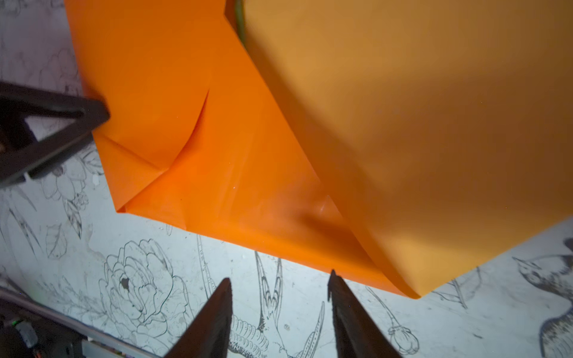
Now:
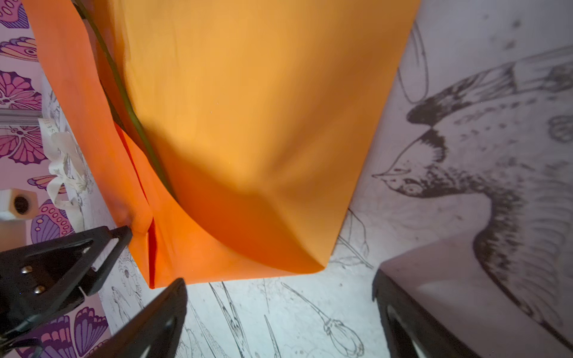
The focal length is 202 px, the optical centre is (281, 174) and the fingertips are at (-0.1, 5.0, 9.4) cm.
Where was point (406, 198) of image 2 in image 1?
[525, 281]
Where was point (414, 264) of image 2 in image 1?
[500, 318]
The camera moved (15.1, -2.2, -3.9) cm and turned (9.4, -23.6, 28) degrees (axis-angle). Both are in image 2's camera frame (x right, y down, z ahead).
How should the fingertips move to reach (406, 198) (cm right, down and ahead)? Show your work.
In image 1: (525, 281)
Lens distortion: small
Corrected for the turn = (525, 281) rotated by (-9.4, 23.6, -28) degrees = (1193, 134)
Disparity in x = 1193 - 406 = 787 px
Pixels from centre = 1193 - 281 = 912 px
Depth = (focal length × move right - pixels from centre × move ahead) / disparity = (202 × 15.1 - 912 × (-3.9)) / 787 = (3050.2 - (-3556.8)) / 787 = 6607 / 787 = 8.4 cm
Right of the camera = (x - centre x) × depth / focal length = (406 - 281) × 8.4 / 202 = 5.2 cm
Down from the camera = (y - centre y) × depth / focal length = (198 - 174) × 8.4 / 202 = 1.0 cm
Offset = (right, down, depth) - fingertips = (5.2, 1.0, 8.4) - (-0.1, 5.0, 9.4) = (5.3, -4.0, -1.0) cm
If I closed now, would that point be between the fingertips? no
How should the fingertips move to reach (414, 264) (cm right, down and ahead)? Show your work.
In image 1: (500, 318)
Lens distortion: small
Corrected for the turn = (500, 318) rotated by (-9.4, 23.6, -28) degrees = (1188, 259)
Disparity in x = 1188 - 414 = 774 px
Pixels from centre = 1188 - 281 = 907 px
Depth = (focal length × move right - pixels from centre × move ahead) / disparity = (202 × 15.1 - 907 × (-3.9)) / 774 = (3050.2 - (-3537.3)) / 774 = 6587.5 / 774 = 8.5 cm
Right of the camera ≈ 5.7 cm
Down from the camera ≈ 3.6 cm
Offset = (right, down, depth) - fingertips = (5.7, 3.6, 8.5) - (-0.1, 5.0, 9.4) = (5.8, -1.4, -0.9) cm
If I closed now, would that point be between the fingertips? no
